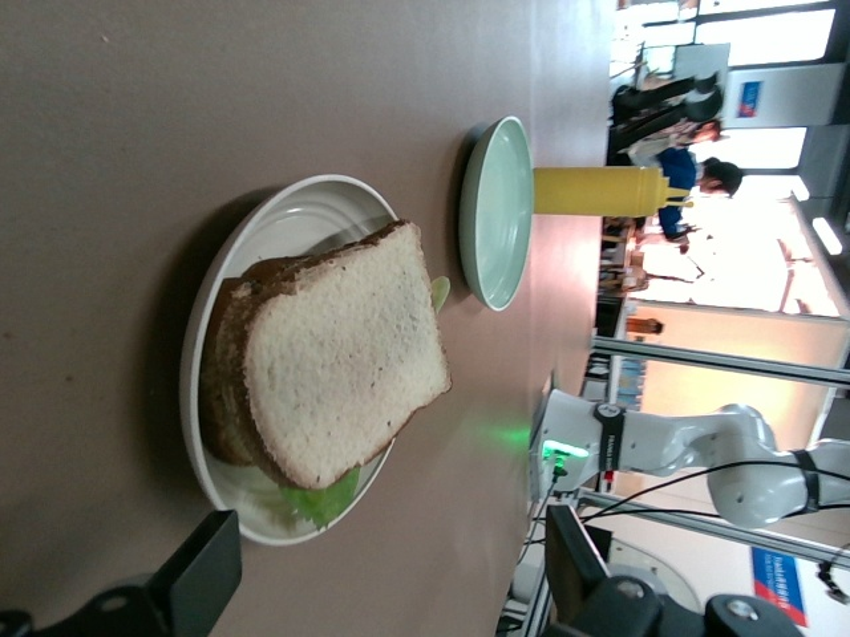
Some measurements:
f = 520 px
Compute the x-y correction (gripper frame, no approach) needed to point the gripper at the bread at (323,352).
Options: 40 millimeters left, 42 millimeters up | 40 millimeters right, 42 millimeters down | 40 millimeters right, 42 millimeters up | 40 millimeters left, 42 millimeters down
40 millimeters left, 42 millimeters up
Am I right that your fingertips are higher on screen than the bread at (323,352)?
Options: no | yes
no
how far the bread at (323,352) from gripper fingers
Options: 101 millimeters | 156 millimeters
101 millimeters
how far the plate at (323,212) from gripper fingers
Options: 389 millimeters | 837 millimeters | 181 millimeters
181 millimeters
